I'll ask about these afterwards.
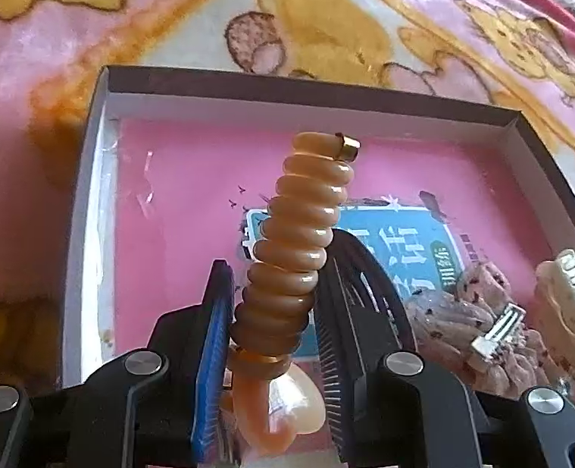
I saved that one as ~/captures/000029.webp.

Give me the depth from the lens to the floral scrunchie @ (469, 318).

Depth: 0.215 m.

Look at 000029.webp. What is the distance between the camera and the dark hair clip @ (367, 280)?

Approximately 0.211 m.

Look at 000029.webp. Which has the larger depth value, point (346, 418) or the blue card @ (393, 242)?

The blue card @ (393, 242) is deeper.

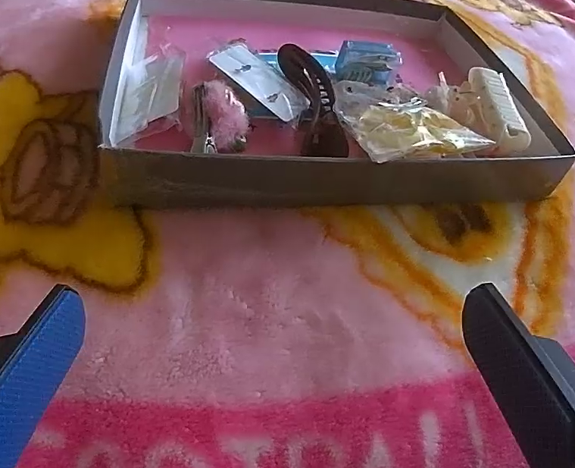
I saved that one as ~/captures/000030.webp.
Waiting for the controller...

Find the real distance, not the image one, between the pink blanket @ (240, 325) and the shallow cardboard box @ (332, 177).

About 0.087 m.

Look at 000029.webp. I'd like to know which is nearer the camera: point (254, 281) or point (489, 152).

The closer one is point (254, 281).

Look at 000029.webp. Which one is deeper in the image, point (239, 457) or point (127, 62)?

Point (127, 62) is further.

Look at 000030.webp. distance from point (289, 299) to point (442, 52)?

I'd say 0.316 m.

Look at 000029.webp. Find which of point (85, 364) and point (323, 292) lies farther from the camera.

Point (85, 364), by depth.

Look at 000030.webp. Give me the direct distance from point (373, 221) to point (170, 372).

roughly 0.140 m

